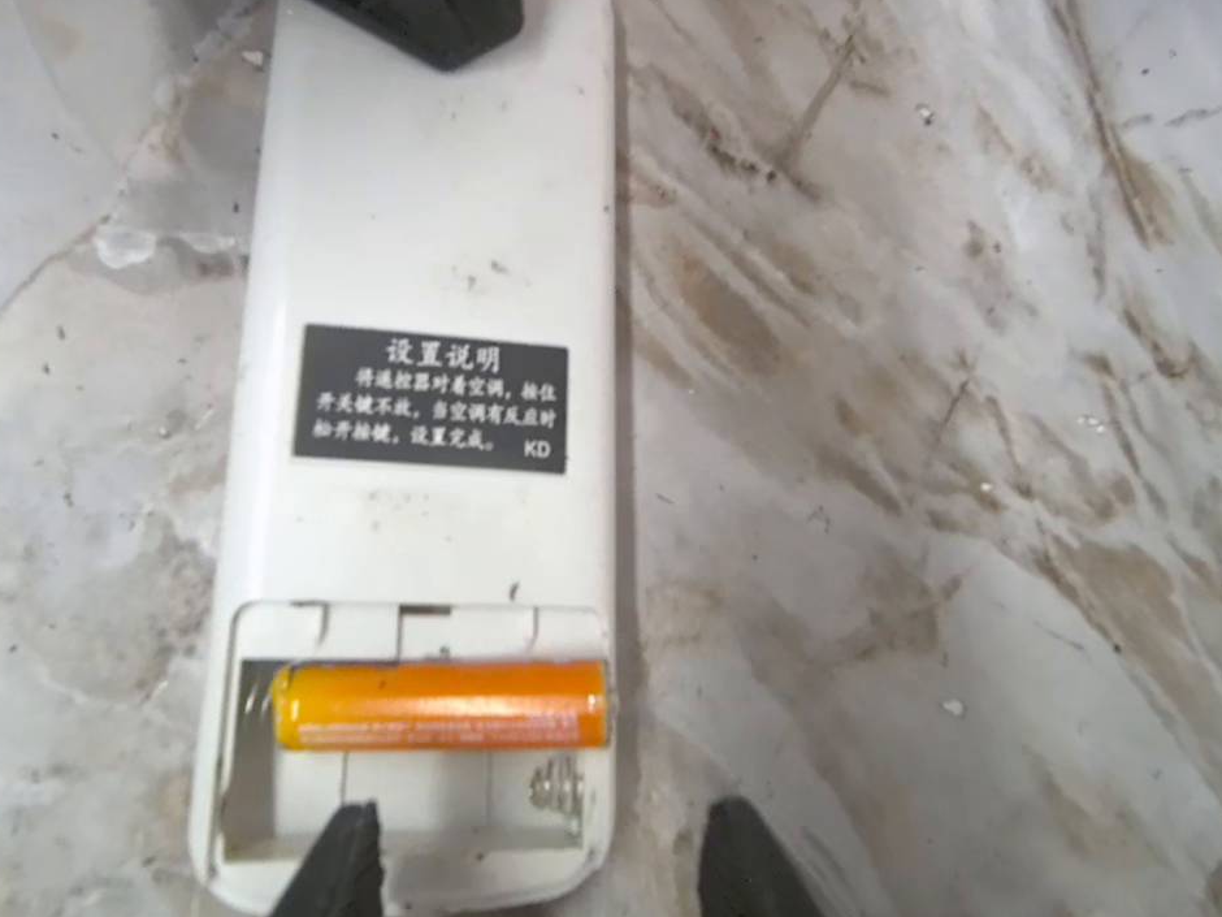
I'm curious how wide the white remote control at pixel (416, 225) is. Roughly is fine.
~5 cm

